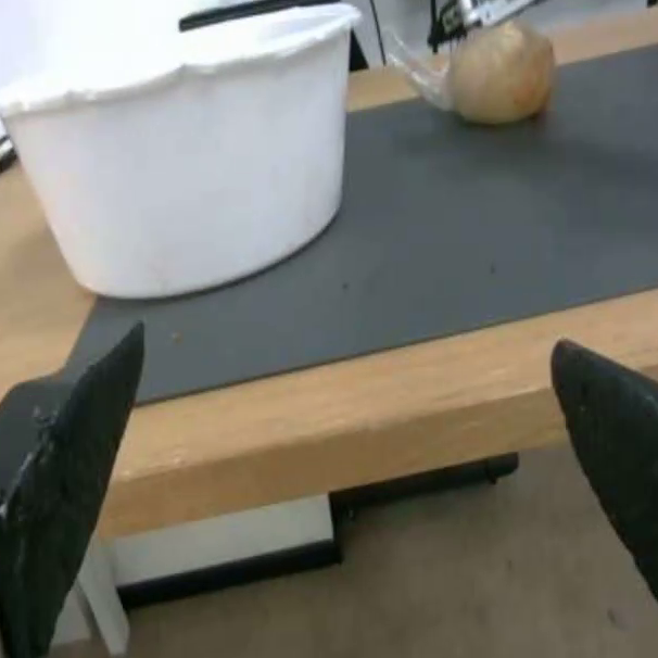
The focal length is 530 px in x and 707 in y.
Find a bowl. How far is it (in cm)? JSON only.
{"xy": [186, 161], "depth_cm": 26.5}
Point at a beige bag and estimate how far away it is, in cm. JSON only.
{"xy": [500, 71], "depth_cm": 42.9}
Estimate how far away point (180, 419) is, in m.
0.229
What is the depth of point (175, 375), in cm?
25.0
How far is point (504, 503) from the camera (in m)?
1.190
